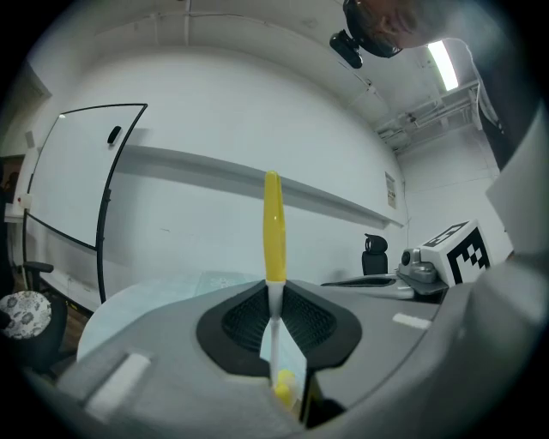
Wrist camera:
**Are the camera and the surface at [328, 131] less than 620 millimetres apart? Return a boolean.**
False

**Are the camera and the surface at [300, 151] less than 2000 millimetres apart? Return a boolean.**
True

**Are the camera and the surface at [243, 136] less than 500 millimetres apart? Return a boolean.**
False

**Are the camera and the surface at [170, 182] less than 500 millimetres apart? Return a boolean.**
False

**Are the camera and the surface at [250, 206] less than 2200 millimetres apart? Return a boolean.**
True

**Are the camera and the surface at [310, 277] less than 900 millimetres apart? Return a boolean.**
False

